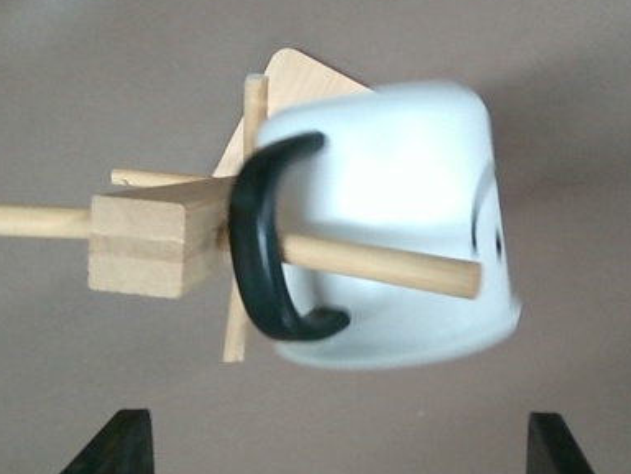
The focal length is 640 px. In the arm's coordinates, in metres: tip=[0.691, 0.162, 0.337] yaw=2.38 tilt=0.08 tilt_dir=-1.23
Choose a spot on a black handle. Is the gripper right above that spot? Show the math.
Black handle: at (253, 198)
Spot straight below the gripper: (401, 263)
Gap right in the image ≈ -0.027 m
Gap up in the image ≈ 0.064 m
Image right, in the arm's axes = (cos(yaw), sin(yaw)) = (cos(2.38), sin(2.38)) = (-0.724, 0.690)
Image up, in the arm's axes = (-sin(yaw), cos(yaw)) = (-0.690, -0.724)
Move = gap right · image right + gap up · image up = -0.027 · (-0.724, 0.690) + 0.064 · (-0.690, -0.724) = (-0.025, -0.065) m
Target = tip + move = (0.691, 0.162) + (-0.025, -0.065) = (0.666, 0.097) m
Length of the move = √((-0.025)² + (-0.065)²) = 0.070 m
Lined up (within 0.02 m)? 0.070 ≥ 0.02, so no
